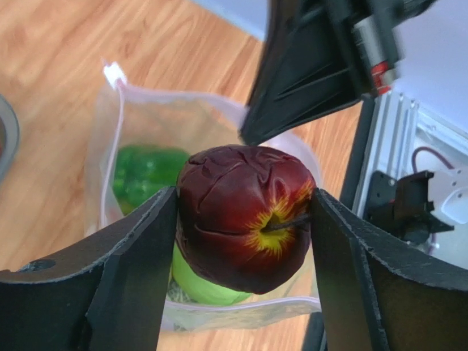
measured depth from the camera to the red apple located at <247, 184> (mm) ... 129
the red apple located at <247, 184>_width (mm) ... 49
